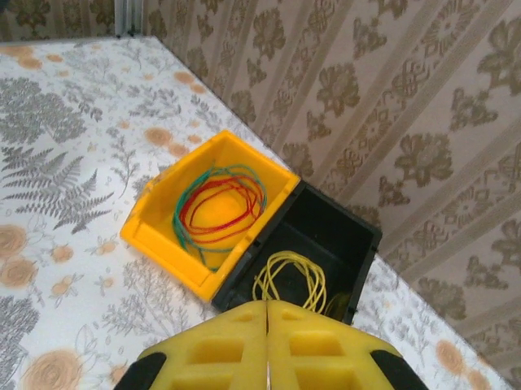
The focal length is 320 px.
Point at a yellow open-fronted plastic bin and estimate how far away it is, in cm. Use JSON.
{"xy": [147, 229], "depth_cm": 33.0}
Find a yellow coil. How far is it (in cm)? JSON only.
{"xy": [313, 274], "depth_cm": 39.2}
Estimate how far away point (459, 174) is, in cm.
35.3
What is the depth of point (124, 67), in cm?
56.9
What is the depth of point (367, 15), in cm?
36.1
